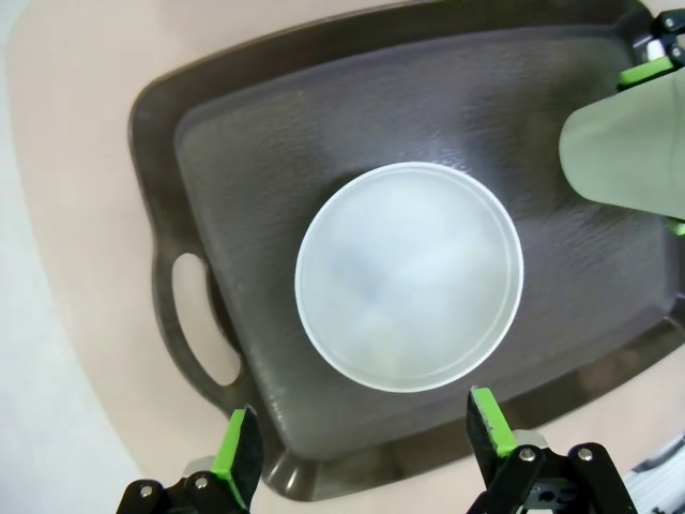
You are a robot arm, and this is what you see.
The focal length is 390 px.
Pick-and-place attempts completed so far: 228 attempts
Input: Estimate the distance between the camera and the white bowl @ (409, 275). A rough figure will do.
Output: ~23 centimeters.
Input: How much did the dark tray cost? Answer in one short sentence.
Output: I can't tell the tray's price from the photo.
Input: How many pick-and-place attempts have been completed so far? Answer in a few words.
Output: 228 attempts
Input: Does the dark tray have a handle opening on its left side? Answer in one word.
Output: Yes
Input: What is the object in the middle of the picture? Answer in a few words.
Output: A round white bowl.
